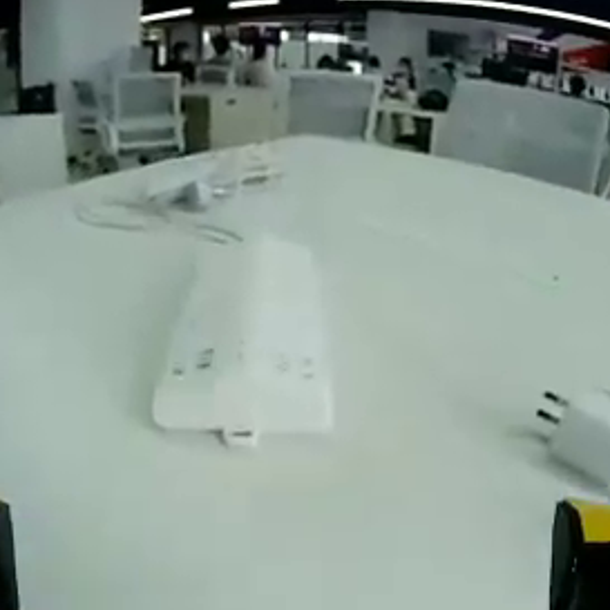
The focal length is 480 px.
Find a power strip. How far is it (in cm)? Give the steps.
Position in the image: (246, 340)
Edge pixels: (168, 347), (326, 331)
Apparent span = √((326 − 168)² + (347 − 331)²) = 159 px
Physical span ≈ 9.1 cm
Depth = focal length × physical span / apparent span = 480 × 9.1 / 159 = 27.5 cm
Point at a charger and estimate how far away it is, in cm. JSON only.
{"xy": [599, 436], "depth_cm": 19.0}
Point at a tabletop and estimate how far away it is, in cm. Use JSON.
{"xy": [465, 577], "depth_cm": 16.1}
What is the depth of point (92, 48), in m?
3.701
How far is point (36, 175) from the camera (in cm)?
189.4
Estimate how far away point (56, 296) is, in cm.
37.1
